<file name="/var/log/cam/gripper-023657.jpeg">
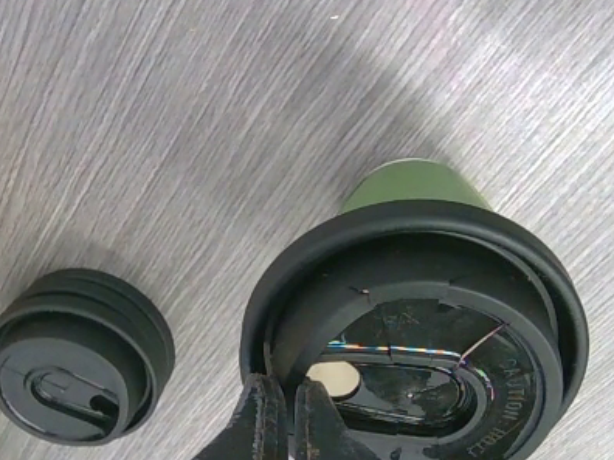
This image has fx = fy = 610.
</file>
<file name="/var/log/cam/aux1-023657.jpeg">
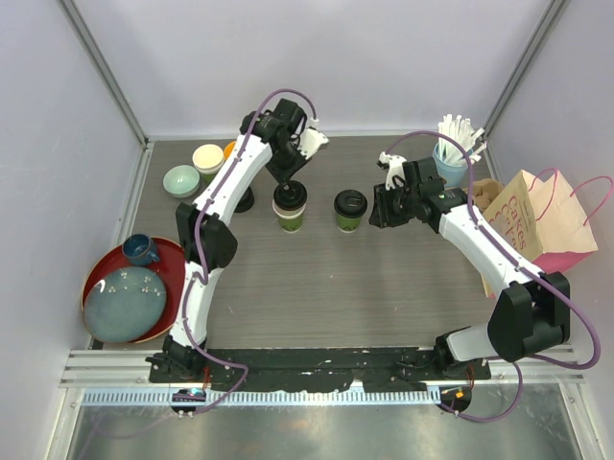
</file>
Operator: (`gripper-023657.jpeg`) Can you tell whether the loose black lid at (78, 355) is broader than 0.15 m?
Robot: no
